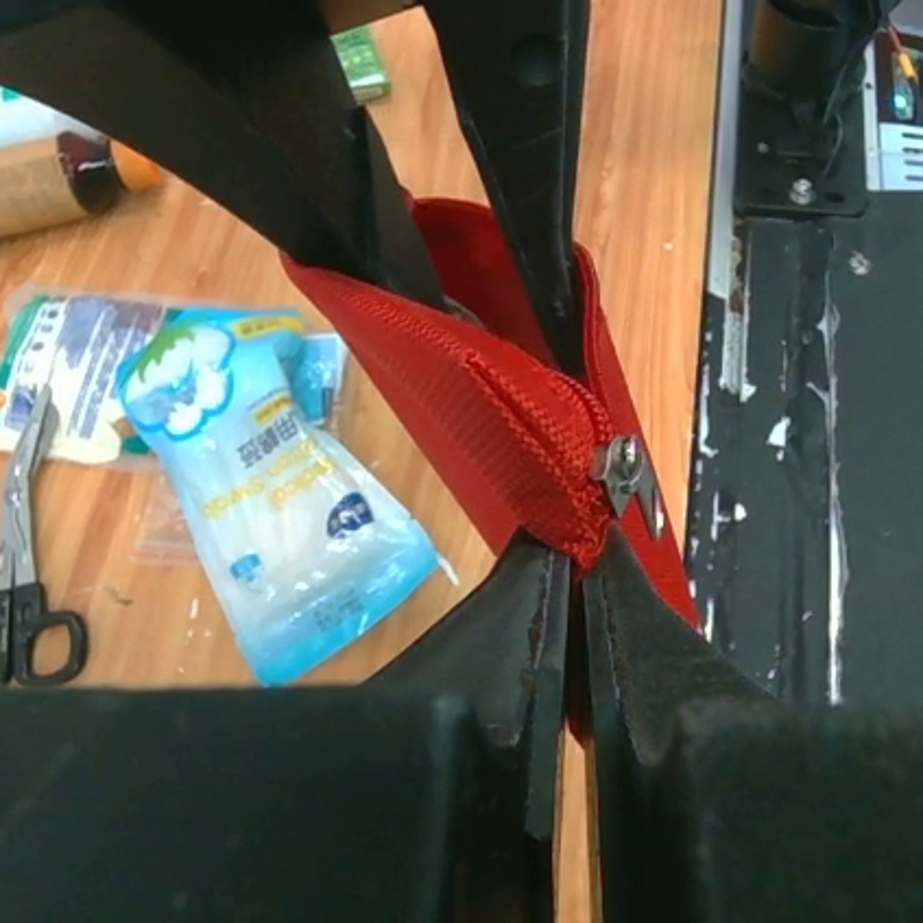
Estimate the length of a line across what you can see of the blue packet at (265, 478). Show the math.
Actual size ≈ 16.8 cm
Edge pixels: (172, 322), (359, 635)
Size in pixels = √((359 − 172)² + (635 − 322)²) = 365 px
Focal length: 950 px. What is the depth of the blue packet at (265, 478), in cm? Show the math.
Depth = focal length × actual size / size in pixels = 950 × 16.8 / 365 = 43.7 cm
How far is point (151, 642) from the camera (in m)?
0.405
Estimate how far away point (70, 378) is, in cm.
45.1
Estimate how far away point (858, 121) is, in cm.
53.2
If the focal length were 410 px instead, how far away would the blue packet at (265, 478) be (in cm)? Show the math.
Depth = focal length × actual size / size in pixels = 410 × 16.8 / 365 = 18.9 cm
